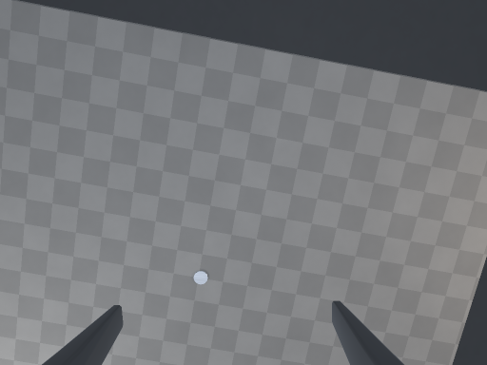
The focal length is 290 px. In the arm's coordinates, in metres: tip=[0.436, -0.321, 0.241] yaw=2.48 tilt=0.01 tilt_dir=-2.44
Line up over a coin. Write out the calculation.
Coin: at (201, 278)
Where the gripper would land: (236, 205)
Gap right in the picture ≈ -0.052 m
Gap up in the picture ≈ -0.101 m
Picture right, in the arm's axes = (cos(yaw), sin(yaw)) = (cos(2.48), sin(2.48)) = (-0.789, 0.614)
Picture up, in the arm's axes = (-sin(yaw), cos(yaw)) = (-0.614, -0.789)
Move = gap right × picture right + gap up × picture up = -0.052 × (-0.789, 0.614) + (-0.101) × (-0.614, -0.789) = (0.103, 0.048) m
Goal = tip + move = (0.436, -0.321) + (0.103, 0.048) = (0.539, -0.273) m
Distance to move = √(0.103² + 0.048²) = 0.114 m
Lined up before moving (within 0.02 m)? 0.114 ≥ 0.02, so no
